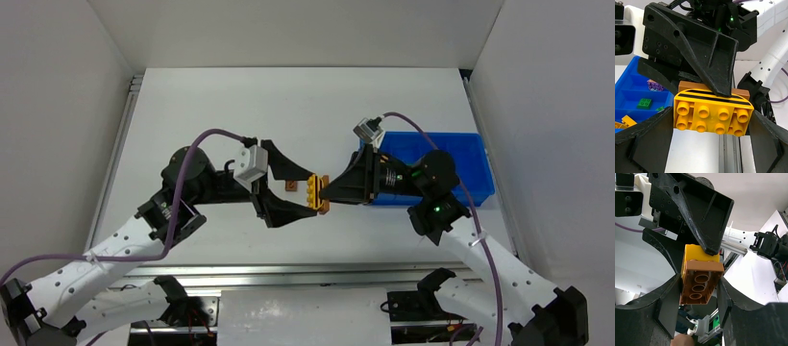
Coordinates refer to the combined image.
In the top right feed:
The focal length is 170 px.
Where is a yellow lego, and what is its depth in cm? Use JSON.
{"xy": [711, 114], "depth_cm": 13.4}
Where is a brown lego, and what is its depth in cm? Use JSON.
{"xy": [742, 92], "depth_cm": 15.1}
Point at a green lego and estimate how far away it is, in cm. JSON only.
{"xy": [645, 103], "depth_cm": 57.8}
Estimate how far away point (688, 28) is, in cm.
17.5
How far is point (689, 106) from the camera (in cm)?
13.2
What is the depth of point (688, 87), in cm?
14.5
